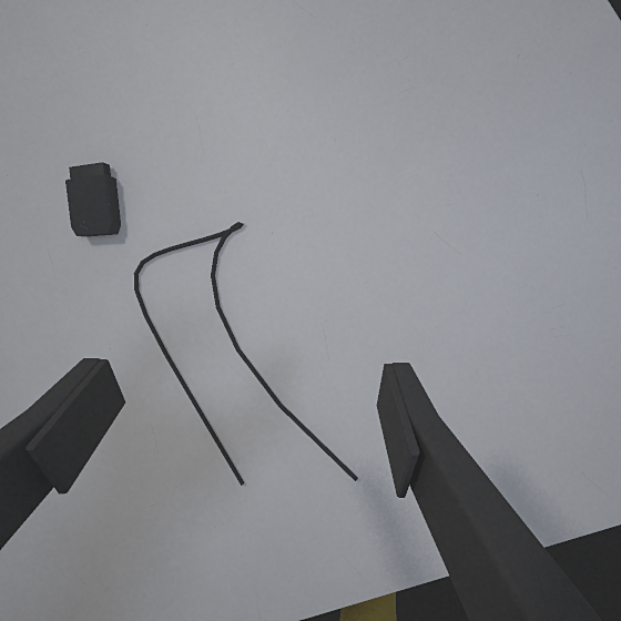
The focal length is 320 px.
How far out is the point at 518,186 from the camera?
16.3cm

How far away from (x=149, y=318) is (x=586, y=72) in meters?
0.28

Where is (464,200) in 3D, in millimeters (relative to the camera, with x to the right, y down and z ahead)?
(82, -59, 169)

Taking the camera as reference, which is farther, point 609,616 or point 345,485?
point 609,616

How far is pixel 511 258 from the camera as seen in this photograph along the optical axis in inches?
6.60

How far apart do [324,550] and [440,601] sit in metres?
1.27

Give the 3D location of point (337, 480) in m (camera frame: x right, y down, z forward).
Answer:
(0.018, 0.111, 0.207)

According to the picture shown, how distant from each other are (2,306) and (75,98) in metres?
0.17

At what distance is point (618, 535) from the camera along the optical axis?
922 millimetres

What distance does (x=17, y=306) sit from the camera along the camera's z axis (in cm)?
25.4

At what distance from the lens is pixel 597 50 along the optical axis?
149 millimetres

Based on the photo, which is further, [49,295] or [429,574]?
[49,295]

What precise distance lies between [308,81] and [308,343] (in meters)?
0.15

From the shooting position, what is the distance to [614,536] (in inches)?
36.41

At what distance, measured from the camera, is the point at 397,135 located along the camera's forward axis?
6.82 inches

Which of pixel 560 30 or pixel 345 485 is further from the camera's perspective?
pixel 345 485

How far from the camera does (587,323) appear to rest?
0.16m
